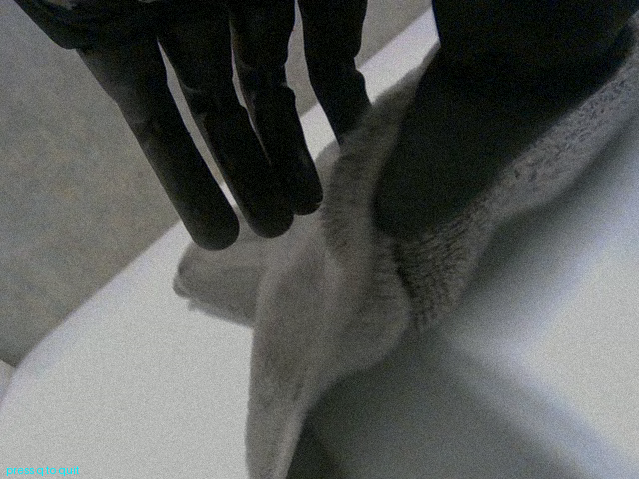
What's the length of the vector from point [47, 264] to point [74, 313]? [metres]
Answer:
0.091 m
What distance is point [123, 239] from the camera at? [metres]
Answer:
0.665 m
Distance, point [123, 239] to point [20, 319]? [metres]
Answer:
0.203 m
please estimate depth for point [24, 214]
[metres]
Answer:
0.595 m
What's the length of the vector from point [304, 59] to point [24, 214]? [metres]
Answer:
0.531 m
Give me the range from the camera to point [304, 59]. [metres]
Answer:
0.720 m
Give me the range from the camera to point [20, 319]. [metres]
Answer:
0.629 m
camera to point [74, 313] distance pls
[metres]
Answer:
0.649 m
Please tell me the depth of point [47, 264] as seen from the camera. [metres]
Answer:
0.626 m
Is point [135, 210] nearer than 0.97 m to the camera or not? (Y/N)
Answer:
Y
